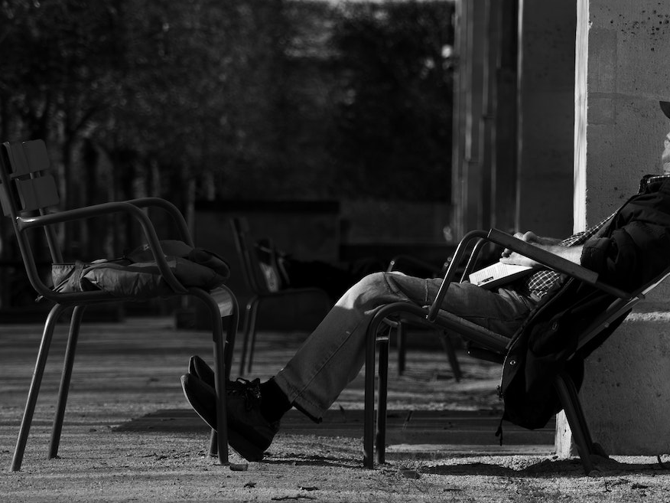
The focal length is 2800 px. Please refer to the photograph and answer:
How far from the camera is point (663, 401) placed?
10339mm

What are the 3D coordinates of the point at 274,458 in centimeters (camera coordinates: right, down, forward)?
(-22, 73, 992)

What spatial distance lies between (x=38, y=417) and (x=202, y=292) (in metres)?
3.59

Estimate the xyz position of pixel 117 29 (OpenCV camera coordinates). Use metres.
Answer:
(-3.12, -3.18, 40.20)

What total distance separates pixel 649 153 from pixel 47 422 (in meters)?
3.20

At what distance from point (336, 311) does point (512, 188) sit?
2306 centimetres

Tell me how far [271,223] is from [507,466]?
19.4 meters

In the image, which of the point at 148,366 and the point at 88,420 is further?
the point at 148,366

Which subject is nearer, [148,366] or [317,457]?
[317,457]

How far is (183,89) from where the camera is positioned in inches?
2277

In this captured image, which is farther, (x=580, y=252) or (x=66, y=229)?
(x=66, y=229)

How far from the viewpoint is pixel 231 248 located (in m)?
29.0

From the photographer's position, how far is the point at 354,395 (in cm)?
1599

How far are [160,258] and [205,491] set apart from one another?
983 mm

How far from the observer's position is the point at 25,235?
926 cm

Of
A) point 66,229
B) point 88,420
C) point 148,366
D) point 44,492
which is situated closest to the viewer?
point 44,492

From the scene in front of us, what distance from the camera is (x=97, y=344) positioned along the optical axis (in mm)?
28037

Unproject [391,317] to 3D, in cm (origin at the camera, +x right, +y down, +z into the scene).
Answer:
(20, 23, 964)

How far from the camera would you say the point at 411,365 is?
21533 mm

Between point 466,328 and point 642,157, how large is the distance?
1.67m

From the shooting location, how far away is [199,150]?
69.1 meters

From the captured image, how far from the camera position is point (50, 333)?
365 inches

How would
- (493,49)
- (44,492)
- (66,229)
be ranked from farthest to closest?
(66,229) → (493,49) → (44,492)
